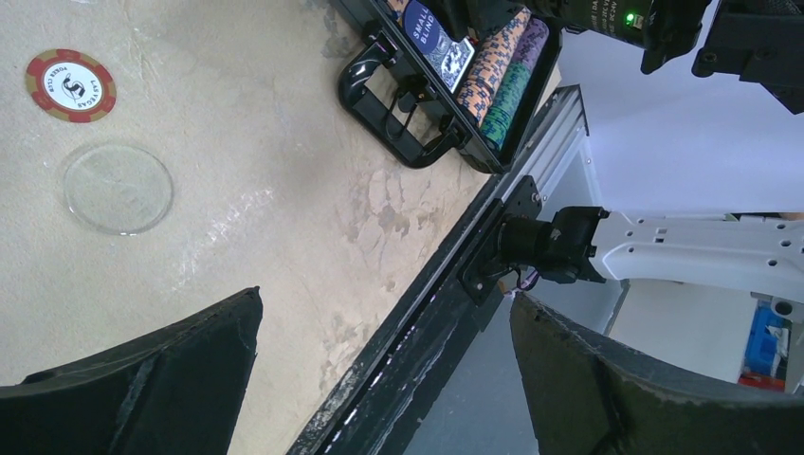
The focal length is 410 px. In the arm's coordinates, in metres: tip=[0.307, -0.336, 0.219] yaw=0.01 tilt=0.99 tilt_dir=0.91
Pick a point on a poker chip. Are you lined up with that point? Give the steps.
Poker chip: at (71, 87)
Spot straight below the gripper: (201, 236)
Error right in the image ≈ -0.068 m
Error up in the image ≈ 0.094 m
Image right, in the arm's axes = (cos(yaw), sin(yaw)) = (cos(0.01), sin(0.01)) = (1.000, 0.010)
Image up, in the arm's axes = (-sin(yaw), cos(yaw)) = (-0.010, 1.000)
Move = error right × image right + error up × image up = -0.068 × (1.000, 0.010) + 0.094 × (-0.010, 1.000) = (-0.069, 0.093) m
New position = tip + move = (0.307, -0.336) + (-0.069, 0.093) = (0.238, -0.243) m
Distance to move = √((-0.069)² + 0.093²) = 0.116 m
Lined up (within 0.02 m)? 0.116 ≥ 0.02, so no
